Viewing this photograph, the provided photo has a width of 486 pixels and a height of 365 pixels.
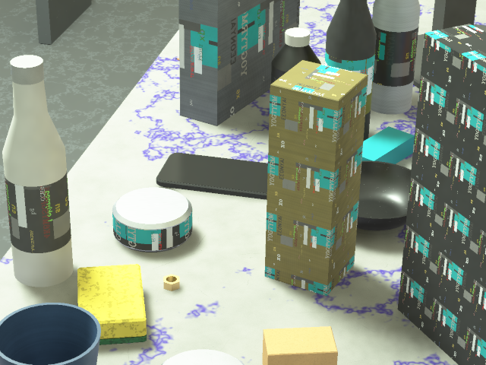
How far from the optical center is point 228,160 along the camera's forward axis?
1.38m

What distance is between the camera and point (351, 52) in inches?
54.03

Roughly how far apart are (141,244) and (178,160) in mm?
196

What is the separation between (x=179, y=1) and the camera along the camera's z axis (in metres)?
1.43

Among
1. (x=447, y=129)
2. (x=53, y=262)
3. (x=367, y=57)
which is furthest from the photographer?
(x=367, y=57)

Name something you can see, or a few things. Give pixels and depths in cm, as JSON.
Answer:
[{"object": "bottle", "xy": [36, 182], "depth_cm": 110.0}, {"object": "box", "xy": [314, 175], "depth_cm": 109.4}]

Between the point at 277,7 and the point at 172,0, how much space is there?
99.55 inches

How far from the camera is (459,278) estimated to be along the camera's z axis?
102.5cm

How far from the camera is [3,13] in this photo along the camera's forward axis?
3.88 metres

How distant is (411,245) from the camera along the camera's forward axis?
1083 millimetres

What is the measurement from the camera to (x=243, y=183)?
1331mm

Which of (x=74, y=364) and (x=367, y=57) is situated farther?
(x=367, y=57)

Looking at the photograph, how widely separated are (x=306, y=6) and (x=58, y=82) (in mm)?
1670

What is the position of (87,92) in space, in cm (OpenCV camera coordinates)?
(-44.8, -26.0, 334.3)

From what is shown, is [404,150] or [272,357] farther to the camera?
[404,150]

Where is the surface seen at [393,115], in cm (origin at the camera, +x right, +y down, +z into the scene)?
(19.7, -8.7, 151.2)

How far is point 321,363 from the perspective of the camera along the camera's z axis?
101.5cm

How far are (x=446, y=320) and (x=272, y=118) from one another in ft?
0.81
